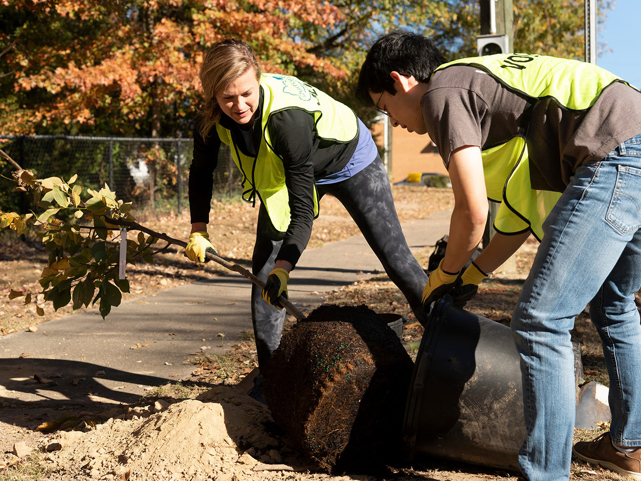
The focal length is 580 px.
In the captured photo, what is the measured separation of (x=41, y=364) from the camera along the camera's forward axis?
392 cm

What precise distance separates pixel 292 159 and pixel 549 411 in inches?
56.3

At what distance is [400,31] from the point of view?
2186mm

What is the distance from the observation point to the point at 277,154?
104 inches

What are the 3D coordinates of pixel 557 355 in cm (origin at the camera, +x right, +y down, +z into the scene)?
(73, 36, 181)

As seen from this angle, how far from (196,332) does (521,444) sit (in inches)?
124

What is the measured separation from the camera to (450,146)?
1.81 metres

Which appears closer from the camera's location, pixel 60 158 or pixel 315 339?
pixel 315 339

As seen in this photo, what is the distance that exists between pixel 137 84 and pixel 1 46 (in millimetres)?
2958

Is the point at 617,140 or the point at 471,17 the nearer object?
the point at 617,140

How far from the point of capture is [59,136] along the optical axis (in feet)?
30.9

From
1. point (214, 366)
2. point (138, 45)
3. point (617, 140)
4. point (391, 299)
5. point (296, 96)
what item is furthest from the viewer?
point (138, 45)

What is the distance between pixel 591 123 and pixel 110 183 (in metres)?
9.53

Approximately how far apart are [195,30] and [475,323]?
8547mm

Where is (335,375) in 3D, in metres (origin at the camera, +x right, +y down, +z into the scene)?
(0.06, 0.50, 2.17)

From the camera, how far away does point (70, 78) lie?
30.0 ft

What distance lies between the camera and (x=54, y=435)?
2740mm

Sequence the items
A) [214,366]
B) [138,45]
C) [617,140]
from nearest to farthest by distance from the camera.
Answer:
[617,140] → [214,366] → [138,45]

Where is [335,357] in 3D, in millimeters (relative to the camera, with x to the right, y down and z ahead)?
(58, 444, 2204)

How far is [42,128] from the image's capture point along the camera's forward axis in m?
11.2

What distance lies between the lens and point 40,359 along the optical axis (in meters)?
4.02

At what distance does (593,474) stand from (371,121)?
18.6 metres

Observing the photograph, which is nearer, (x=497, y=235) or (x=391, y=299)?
(x=497, y=235)
